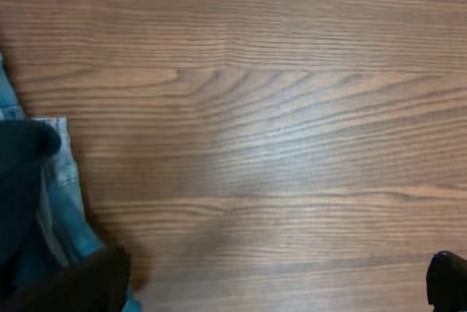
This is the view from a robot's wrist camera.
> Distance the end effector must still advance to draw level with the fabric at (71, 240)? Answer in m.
Roughly 0.119 m ahead of the tips.
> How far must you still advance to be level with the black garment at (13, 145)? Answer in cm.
Still 6.6 cm.
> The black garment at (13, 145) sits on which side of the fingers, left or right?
I'd say left.
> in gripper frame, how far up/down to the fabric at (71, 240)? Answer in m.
Move 0.100 m down.
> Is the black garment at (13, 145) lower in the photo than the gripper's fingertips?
No.
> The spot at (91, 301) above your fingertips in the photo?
No.
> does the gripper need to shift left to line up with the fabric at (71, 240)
Yes.
